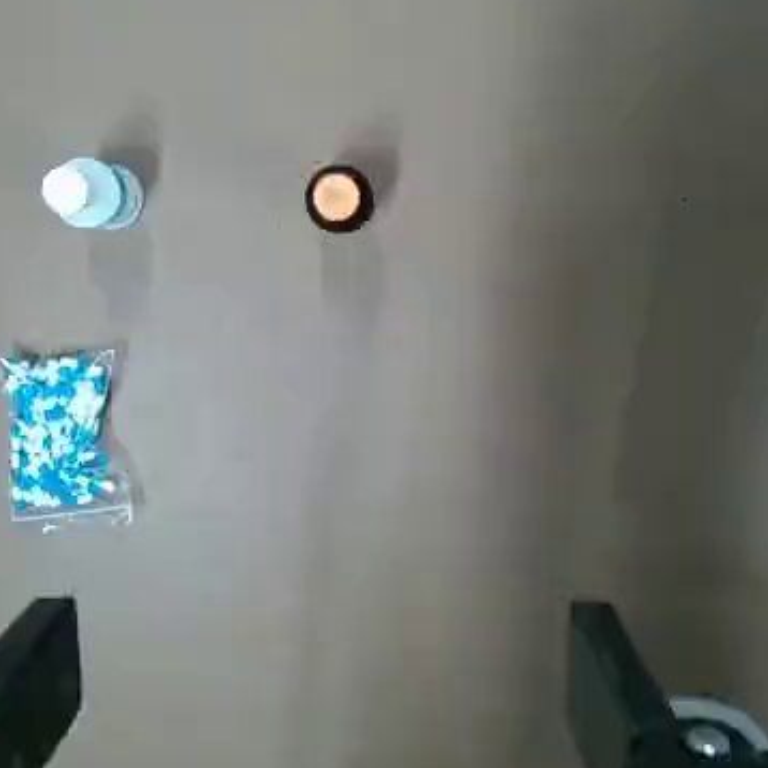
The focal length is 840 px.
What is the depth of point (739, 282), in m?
0.618
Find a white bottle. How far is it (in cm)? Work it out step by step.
Location: (95, 194)
Opposite edges: (92, 157), (92, 228)
Size in pixels = 228 - 157 = 71 px
Real size: about 4.6 cm
Distance = focal length * real size / size in pixels = 840 * 4.6 / 71 = 54.4 cm
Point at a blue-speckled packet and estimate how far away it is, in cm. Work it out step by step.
Location: (65, 470)
Opposite edges: (59, 354), (74, 520)
Size in pixels = sqrt((74 - 59)^2 + (520 - 354)^2) = 167 px
Real size: about 13.0 cm
Distance = focal length * real size / size in pixels = 840 * 13.0 / 167 = 65.4 cm
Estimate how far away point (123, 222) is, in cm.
59.9
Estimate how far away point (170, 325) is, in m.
0.627
